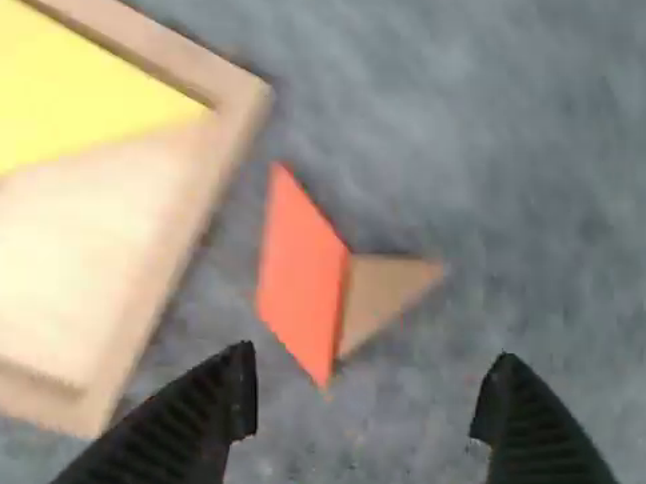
Question: Depth estimate for the tray seen at x=27, y=268, please. Round it. Reply in plain English.
Answer: 18cm from the camera.

Question: how far away is the tan triangle seen at x=390, y=290 from the camera in this shot
Round it. Reply in plain English.
Answer: Approximately 19cm.

Question: Report the depth value at the orange parallelogram seen at x=302, y=272. Round it. Reply in plain English.
Answer: Roughly 19cm.

Question: How far into the scene is the spot at pixel x=598, y=316, counting from the camera? Round it. Reply in plain English.
Answer: Looks like 22cm.

Question: camera to the spot at pixel x=259, y=256 distance pls
Round it. Reply in plain English.
Answer: Estimated at 19cm.

Question: camera to the spot at pixel x=288, y=0 distance pls
Round it. Reply in plain English.
Answer: It's 18cm away.

Question: The tan triangle seen at x=390, y=290 and the orange parallelogram seen at x=302, y=272: distance? Round it. Reply in plain English.
Answer: Approximately 3cm.

Question: Quick one: depth of the spot at pixel x=415, y=480? Round it. Reply in plain English.
Answer: Its depth is about 21cm.

